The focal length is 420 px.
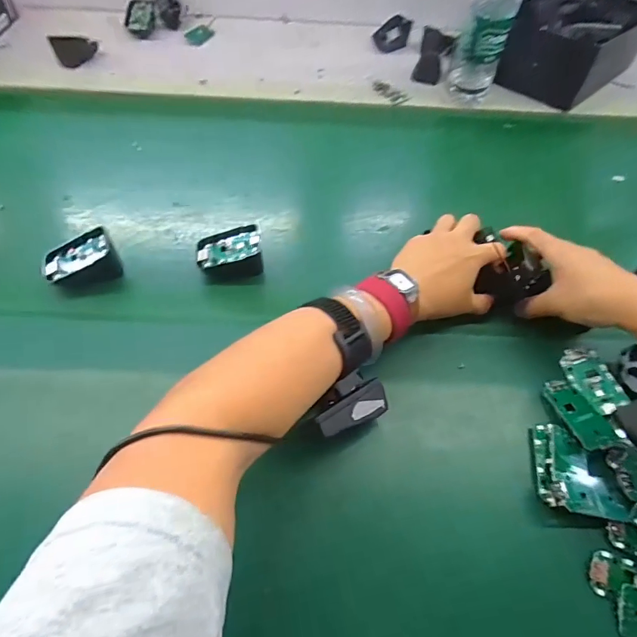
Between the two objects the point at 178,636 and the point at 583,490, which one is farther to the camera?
the point at 583,490

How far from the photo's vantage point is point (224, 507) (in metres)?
0.22

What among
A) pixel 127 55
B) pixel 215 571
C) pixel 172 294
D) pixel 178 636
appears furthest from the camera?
pixel 127 55

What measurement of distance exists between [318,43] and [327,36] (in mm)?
23

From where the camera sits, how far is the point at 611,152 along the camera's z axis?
831 mm

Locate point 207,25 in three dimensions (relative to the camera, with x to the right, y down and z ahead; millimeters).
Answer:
(-200, -529, 743)

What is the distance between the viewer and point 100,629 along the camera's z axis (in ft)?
0.43

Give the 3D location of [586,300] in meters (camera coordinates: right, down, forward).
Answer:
(0.220, -0.015, 0.346)

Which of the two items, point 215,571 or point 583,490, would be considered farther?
point 583,490

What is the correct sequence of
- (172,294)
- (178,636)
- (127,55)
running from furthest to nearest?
(127,55) > (172,294) > (178,636)

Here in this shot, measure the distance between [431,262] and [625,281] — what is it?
151mm

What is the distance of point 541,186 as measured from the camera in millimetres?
971

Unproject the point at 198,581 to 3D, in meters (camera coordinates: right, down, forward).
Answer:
(-0.047, 0.104, 0.164)

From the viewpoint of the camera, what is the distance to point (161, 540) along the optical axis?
0.539ft

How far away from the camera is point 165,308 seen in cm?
43.2

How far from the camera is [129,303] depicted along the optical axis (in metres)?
0.43

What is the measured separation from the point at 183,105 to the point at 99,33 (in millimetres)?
188

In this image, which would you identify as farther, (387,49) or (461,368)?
(387,49)

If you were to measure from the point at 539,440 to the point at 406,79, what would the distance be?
0.59 m

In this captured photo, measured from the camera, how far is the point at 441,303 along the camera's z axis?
372 millimetres

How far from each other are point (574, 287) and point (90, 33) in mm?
818

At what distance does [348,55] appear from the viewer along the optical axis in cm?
72.7

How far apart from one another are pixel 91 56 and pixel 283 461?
72.0 cm
